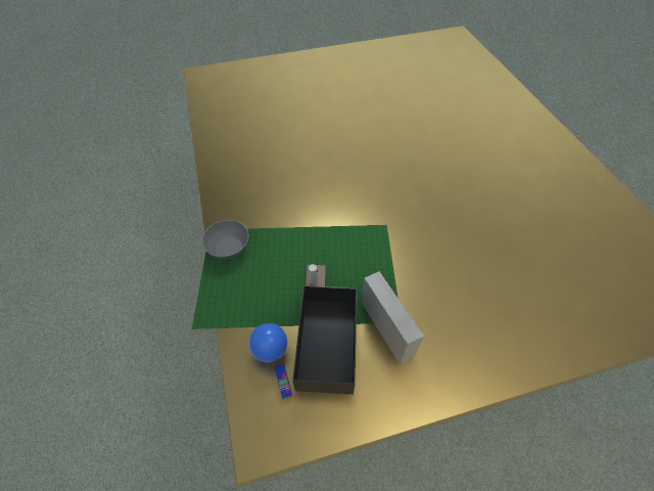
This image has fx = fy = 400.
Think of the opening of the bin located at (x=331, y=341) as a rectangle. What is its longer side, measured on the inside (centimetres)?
16.9 cm
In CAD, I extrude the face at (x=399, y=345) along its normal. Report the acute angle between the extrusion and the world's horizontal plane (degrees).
0°
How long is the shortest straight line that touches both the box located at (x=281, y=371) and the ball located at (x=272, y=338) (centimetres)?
0.9 cm
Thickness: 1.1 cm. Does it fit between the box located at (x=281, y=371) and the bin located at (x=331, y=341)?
no
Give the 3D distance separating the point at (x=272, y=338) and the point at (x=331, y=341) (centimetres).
11.7 cm
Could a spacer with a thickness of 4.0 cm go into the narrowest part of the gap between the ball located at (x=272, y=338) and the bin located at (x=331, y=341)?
no
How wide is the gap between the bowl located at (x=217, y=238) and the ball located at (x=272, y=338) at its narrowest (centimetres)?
16.7 cm
